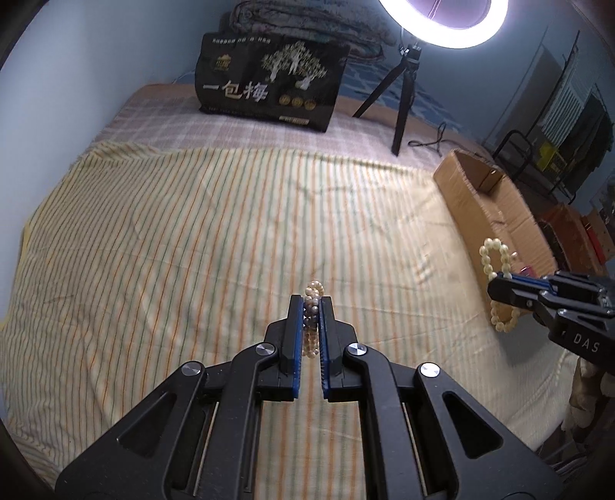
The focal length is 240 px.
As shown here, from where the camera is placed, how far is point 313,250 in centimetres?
22.0

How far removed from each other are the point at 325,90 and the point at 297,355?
346 mm

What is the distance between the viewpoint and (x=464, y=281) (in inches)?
9.27

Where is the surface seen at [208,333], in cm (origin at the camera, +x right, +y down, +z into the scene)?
(-7.6, 6.8, 16.0)

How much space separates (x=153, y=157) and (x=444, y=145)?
56.6 cm

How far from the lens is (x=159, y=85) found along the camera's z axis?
1.179 feet

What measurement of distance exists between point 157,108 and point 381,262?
45.5 centimetres

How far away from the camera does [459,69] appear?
3.647 feet

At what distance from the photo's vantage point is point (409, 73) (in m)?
0.288

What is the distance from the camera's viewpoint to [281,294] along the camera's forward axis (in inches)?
7.53

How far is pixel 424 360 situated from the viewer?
0.582 ft

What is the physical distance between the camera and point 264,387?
6.0 centimetres

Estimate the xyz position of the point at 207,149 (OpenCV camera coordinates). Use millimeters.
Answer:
(-126, -118, 262)

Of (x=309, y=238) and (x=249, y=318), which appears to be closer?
(x=249, y=318)

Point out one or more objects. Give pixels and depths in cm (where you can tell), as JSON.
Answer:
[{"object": "striped cloth", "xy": [192, 250], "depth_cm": 19.3}, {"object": "small pearl necklace", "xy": [312, 323]}]

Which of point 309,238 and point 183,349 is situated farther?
point 309,238

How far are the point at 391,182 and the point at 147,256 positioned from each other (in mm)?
304

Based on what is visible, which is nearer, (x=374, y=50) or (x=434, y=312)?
(x=434, y=312)
